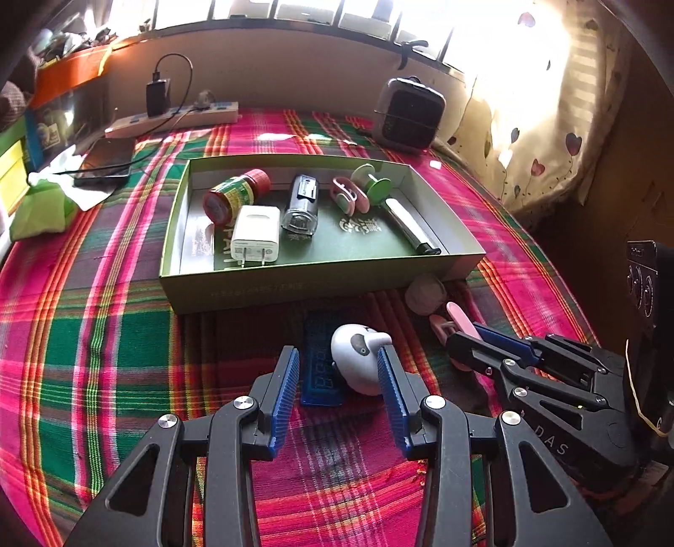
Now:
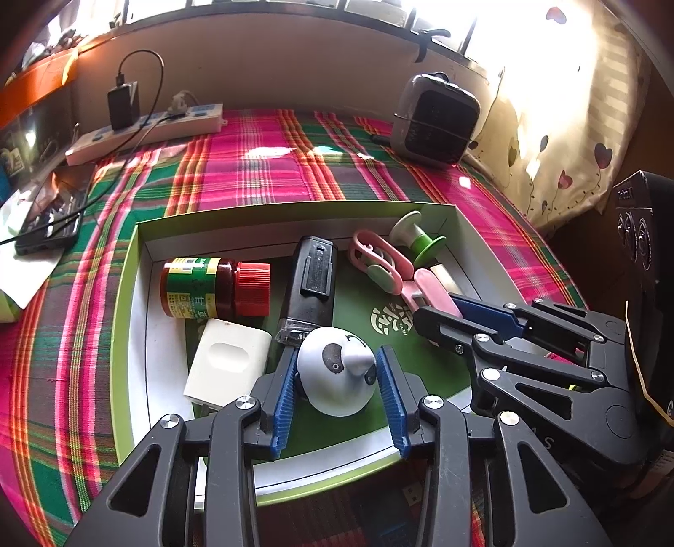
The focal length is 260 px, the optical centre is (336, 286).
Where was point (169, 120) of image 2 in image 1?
[196, 111]
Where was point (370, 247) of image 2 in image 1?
[341, 185]
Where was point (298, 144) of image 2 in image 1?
[297, 132]
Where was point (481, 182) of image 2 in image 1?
[453, 167]
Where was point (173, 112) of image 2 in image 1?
[199, 105]
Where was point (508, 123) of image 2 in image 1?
[483, 120]
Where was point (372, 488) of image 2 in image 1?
[333, 318]
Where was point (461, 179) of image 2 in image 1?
[432, 162]
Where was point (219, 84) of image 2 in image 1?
[234, 86]
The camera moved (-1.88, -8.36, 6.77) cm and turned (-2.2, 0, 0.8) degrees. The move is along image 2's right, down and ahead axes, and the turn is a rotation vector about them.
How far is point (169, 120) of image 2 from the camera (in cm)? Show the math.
Same point in image 1: (196, 111)
Lens distortion: too large to triangulate
Depth by eye ≈ 23.8 cm
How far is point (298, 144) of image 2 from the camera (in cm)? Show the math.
Same point in image 1: (297, 132)
Lens distortion: too large to triangulate
Depth by eye ≈ 28.8 cm
